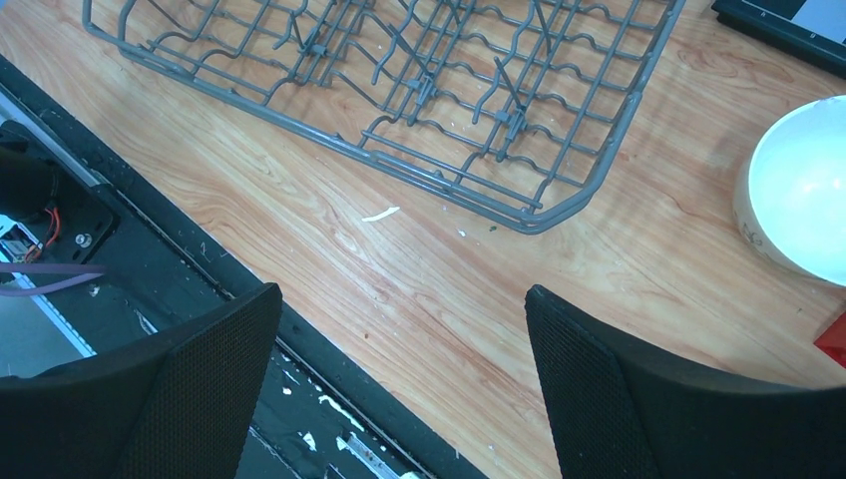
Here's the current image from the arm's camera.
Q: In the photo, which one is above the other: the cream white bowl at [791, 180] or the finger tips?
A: the cream white bowl at [791, 180]
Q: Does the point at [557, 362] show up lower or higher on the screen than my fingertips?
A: lower
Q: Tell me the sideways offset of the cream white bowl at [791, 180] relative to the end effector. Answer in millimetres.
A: 270 mm to the right
